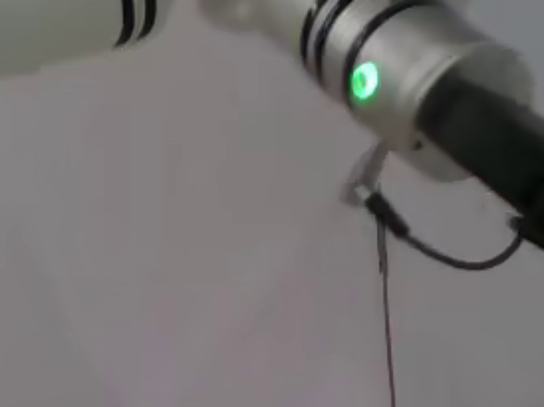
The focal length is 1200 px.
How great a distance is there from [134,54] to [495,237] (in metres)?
0.271

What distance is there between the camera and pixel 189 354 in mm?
822

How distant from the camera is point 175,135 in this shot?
799mm

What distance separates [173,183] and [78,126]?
74 millimetres

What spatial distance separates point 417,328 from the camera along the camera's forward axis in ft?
2.693

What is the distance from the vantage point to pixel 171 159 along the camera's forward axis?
0.802 metres

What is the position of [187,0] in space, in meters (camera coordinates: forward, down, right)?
(0.787, -0.133, -0.055)

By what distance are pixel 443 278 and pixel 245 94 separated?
18.3cm

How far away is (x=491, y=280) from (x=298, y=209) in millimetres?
139

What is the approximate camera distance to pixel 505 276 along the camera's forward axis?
81.5cm

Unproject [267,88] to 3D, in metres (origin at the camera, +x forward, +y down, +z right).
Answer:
(0.794, -0.076, -0.003)

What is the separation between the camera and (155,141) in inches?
31.48

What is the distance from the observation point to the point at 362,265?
0.814 metres

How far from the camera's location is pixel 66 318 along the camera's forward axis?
2.680 ft

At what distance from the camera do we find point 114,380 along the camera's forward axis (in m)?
0.824

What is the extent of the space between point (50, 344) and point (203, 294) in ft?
0.362

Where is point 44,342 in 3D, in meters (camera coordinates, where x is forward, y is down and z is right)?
(0.819, 0.095, -0.156)

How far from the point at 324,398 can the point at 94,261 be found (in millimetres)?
184
